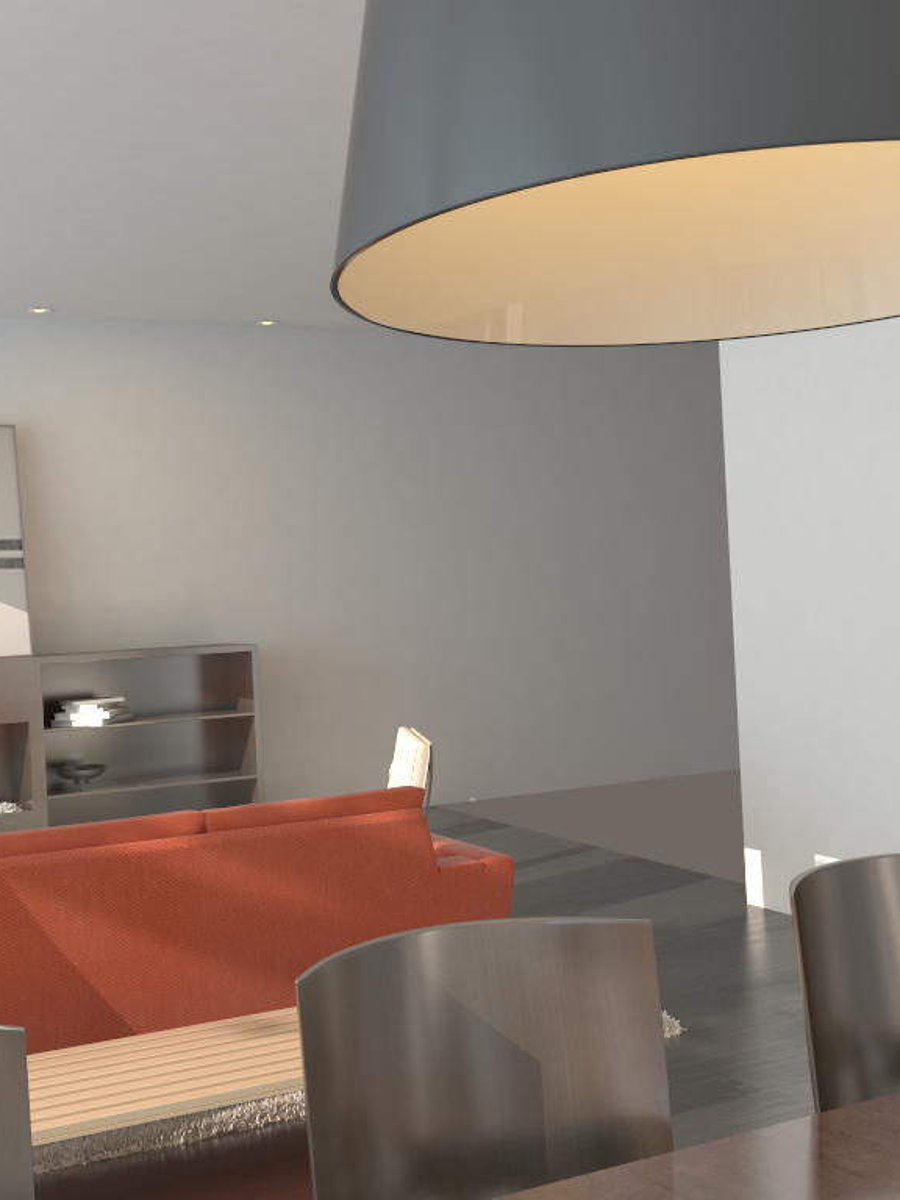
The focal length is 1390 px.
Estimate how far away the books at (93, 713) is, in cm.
780.1
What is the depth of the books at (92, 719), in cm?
780.1
